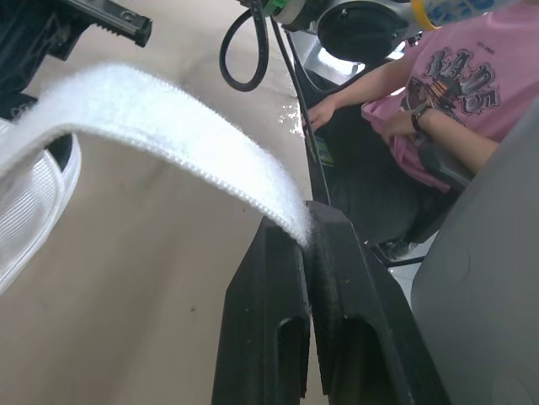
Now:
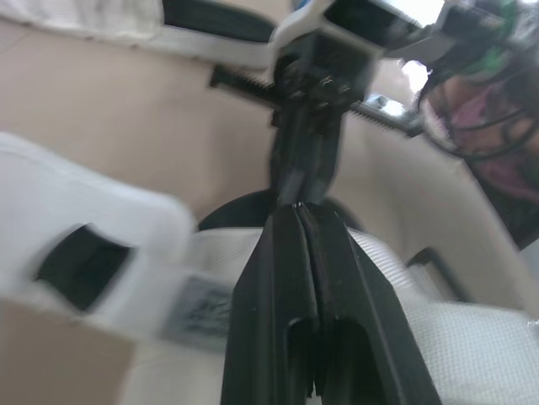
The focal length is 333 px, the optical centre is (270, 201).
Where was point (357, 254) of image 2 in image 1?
on the gripper
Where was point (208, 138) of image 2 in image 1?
out of view
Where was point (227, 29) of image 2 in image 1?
out of view
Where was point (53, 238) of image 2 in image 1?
out of view
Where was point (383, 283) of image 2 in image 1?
on the gripper
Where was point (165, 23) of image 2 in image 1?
out of view
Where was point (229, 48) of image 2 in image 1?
out of view
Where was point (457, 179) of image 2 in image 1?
[282, 128]
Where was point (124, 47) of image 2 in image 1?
out of view
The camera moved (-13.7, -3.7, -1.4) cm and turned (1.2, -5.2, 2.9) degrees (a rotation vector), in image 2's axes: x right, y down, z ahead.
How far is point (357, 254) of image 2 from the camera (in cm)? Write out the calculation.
In image 1: it moves with the camera, so can't triangulate
Depth by eye ≈ 7.0 cm
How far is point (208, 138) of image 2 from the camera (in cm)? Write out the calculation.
In image 1: out of view, so can't triangulate
Depth by eye ≈ 21.4 cm
